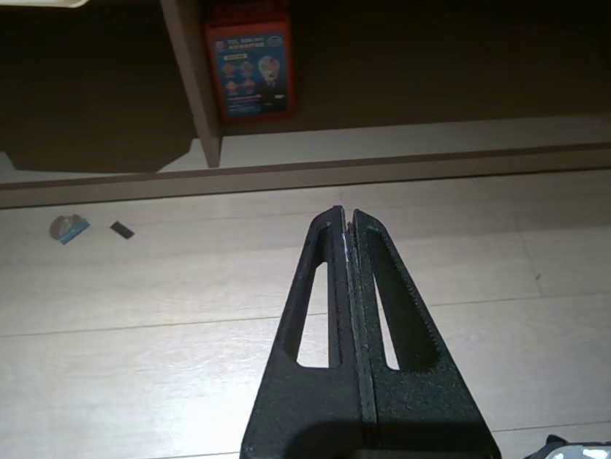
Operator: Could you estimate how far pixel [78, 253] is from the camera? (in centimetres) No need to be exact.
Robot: I'd say 82 cm.
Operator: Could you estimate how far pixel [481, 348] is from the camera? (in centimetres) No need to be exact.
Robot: I'd say 72 cm.
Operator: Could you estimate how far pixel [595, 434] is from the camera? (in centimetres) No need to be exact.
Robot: I'd say 65 cm.
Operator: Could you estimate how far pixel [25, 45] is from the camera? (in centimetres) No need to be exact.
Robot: I'd say 99 cm.
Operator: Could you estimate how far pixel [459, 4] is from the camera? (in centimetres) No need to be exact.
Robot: I'd say 104 cm.
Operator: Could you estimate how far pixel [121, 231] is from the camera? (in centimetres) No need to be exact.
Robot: I'd say 84 cm.
